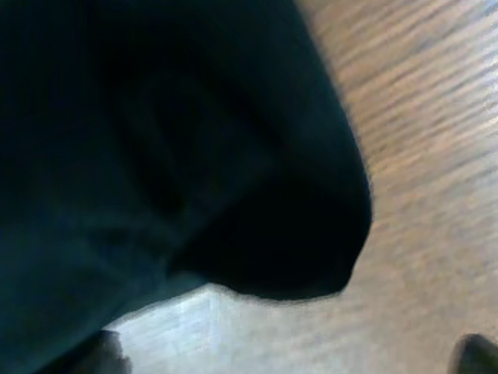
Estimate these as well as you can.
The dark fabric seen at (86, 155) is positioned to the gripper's left.
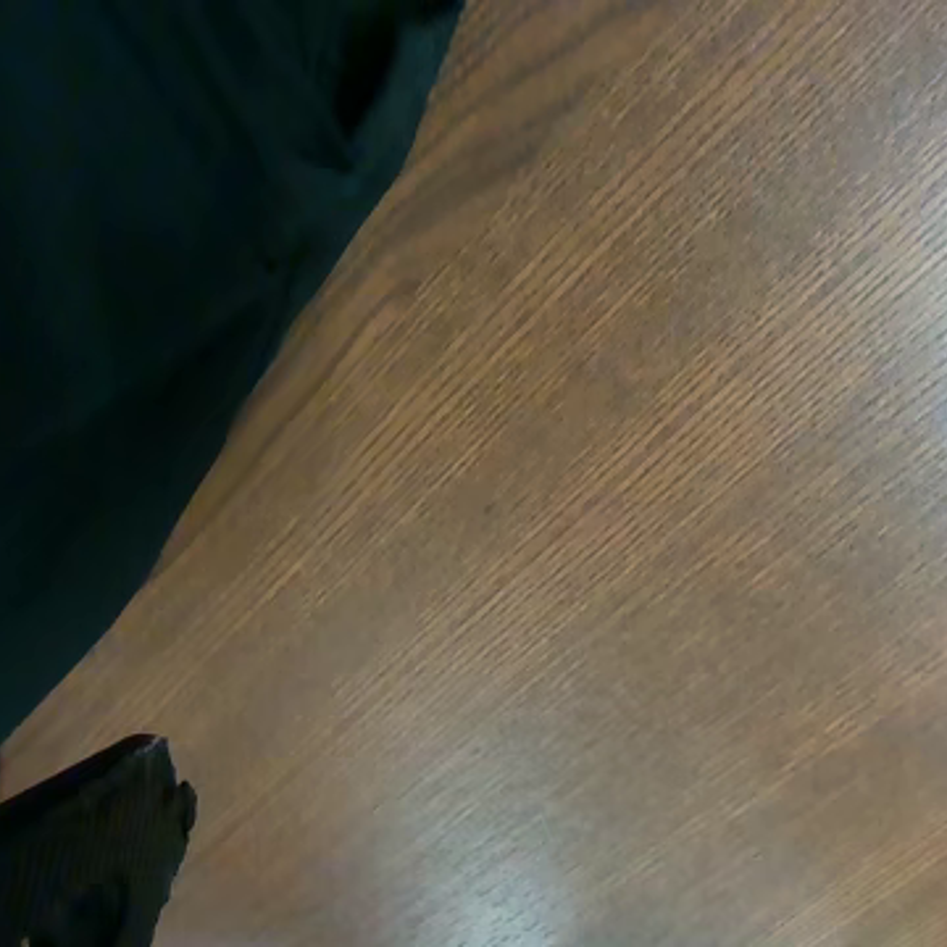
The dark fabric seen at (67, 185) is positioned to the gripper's left.
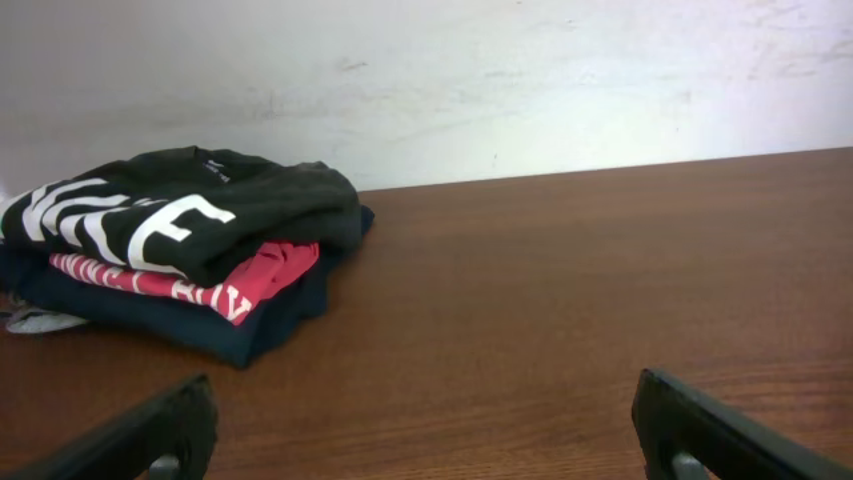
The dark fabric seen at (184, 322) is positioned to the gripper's left.
